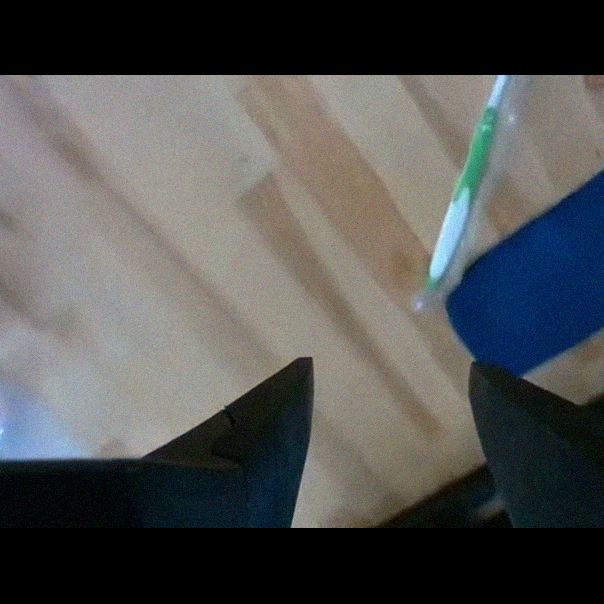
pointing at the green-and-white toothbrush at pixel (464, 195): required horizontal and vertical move 6.2 centimetres to the right / 3.2 centimetres up
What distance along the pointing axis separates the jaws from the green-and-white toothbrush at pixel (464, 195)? 18.3 centimetres
